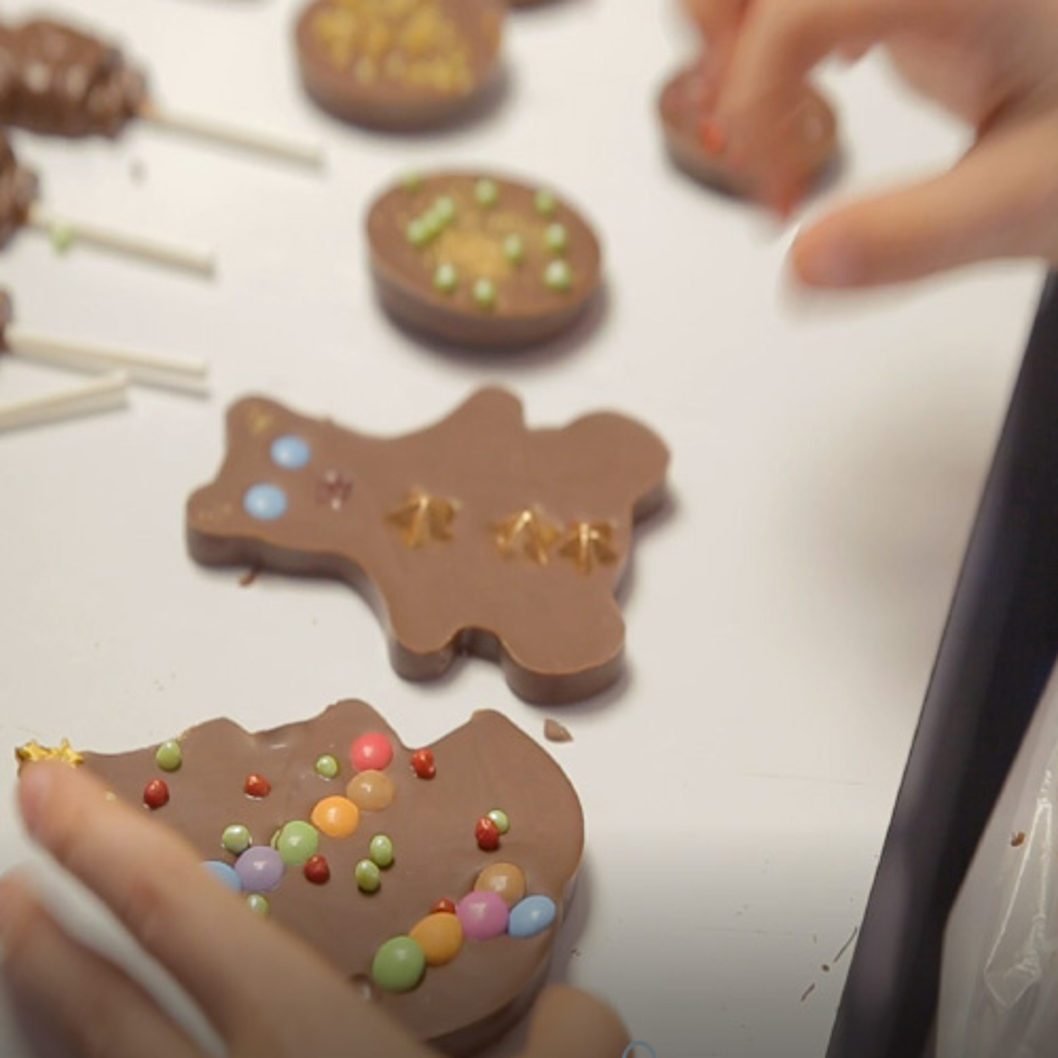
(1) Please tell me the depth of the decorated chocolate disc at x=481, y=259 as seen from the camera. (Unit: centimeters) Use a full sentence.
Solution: The decorated chocolate disc at x=481, y=259 is at a depth of 56.9 cm.
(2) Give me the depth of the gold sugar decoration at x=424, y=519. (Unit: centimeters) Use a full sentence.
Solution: As far as I can tell, the gold sugar decoration at x=424, y=519 is 51.1 cm from the camera.
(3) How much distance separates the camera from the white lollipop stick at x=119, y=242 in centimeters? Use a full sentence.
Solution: Relative to the camera, the white lollipop stick at x=119, y=242 sits at a depth of 57.7 cm.
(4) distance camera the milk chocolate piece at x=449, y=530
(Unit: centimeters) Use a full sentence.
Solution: The milk chocolate piece at x=449, y=530 has a depth from the camera of 51.2 cm.
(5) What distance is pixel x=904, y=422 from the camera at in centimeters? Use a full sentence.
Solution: From where the picture was taken, pixel x=904, y=422 is about 56.5 cm away.
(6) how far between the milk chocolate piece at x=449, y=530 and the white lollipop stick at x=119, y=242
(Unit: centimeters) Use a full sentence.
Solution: From the milk chocolate piece at x=449, y=530 to the white lollipop stick at x=119, y=242 it is 13.0 cm.
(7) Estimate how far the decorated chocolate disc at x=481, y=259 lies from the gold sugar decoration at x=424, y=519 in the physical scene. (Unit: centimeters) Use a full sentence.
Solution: Going straight from the gold sugar decoration at x=424, y=519 to the decorated chocolate disc at x=481, y=259 covers 8.9 cm.
